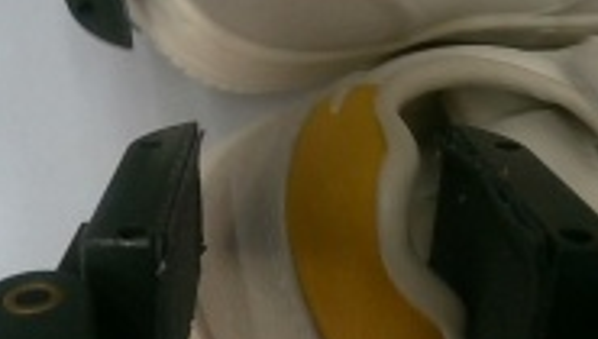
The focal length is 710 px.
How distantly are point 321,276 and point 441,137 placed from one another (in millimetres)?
25

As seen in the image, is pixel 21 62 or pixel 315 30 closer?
pixel 315 30

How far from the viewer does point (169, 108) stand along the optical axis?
0.166 m

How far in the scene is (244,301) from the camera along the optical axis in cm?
9.5

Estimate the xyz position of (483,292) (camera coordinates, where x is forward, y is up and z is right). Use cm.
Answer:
(8.2, -1.4, 2.1)

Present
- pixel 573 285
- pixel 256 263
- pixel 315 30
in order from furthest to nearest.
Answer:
pixel 315 30
pixel 256 263
pixel 573 285

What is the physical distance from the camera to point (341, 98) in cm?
8.8

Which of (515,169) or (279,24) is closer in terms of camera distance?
(515,169)

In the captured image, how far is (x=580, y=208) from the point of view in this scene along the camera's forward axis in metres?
0.076

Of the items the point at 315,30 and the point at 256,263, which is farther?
the point at 315,30

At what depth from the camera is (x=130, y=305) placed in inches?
2.74

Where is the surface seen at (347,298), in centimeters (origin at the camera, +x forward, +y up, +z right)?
(9.4, -1.7, 0.6)

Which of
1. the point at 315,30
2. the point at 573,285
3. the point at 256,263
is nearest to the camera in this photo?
the point at 573,285

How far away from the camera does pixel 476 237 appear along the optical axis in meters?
0.083

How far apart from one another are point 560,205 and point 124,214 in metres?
0.046

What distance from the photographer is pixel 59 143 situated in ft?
0.518

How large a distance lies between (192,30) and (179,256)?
6.3 cm

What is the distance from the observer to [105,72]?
0.535 ft

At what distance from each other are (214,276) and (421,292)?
32 millimetres

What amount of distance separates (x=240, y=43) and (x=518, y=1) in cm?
4.8

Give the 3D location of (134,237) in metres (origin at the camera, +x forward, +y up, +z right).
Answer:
(0.070, -0.007, -0.017)

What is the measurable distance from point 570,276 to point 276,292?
3.7cm

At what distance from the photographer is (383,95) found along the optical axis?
87 mm
